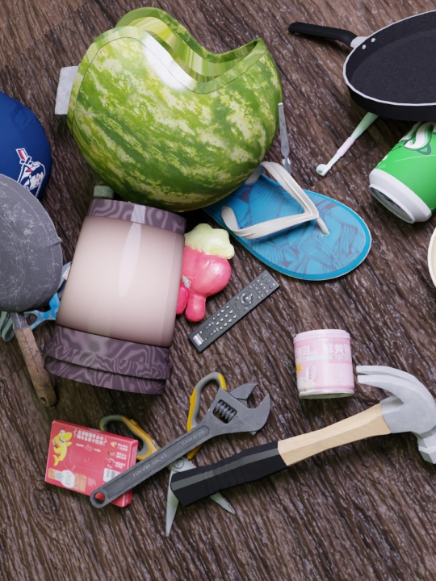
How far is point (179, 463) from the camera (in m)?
0.979
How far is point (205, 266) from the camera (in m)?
0.982
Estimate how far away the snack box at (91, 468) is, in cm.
102.0
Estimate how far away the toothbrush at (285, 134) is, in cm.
92.0
